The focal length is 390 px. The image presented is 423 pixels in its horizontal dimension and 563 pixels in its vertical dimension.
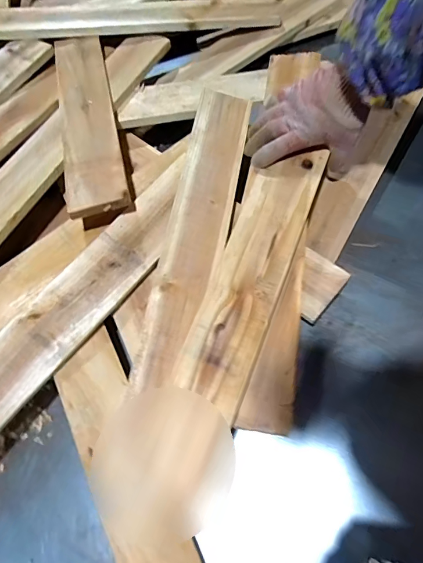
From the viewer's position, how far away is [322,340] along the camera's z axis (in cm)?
50.4

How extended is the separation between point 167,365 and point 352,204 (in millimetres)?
356

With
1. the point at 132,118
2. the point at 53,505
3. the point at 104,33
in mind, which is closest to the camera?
the point at 53,505

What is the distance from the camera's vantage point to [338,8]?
2.465ft

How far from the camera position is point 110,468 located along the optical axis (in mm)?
429

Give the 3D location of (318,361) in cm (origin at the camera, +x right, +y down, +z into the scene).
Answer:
(13.6, 10.2, 49.0)

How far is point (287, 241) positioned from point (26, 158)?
0.39 metres

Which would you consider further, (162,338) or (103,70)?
(103,70)

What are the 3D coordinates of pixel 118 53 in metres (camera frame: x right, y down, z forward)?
(-0.168, -0.412, 0.696)

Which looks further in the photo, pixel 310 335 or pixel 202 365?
pixel 310 335

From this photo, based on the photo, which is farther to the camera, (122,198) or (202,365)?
(122,198)

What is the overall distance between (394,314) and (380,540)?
0.851 ft

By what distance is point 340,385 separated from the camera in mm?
473

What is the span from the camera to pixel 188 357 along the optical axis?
424 millimetres

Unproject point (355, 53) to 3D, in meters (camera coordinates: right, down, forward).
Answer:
(0.160, -0.254, 0.428)

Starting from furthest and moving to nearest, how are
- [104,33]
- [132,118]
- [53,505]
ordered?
[104,33] > [132,118] > [53,505]

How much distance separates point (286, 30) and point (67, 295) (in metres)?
0.64

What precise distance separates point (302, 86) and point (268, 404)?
1.272 feet

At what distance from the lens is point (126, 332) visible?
1.634ft

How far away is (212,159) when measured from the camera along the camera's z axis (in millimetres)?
550

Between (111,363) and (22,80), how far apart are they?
0.50m

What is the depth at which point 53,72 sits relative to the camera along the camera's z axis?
25.31 inches

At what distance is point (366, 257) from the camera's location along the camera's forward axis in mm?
547
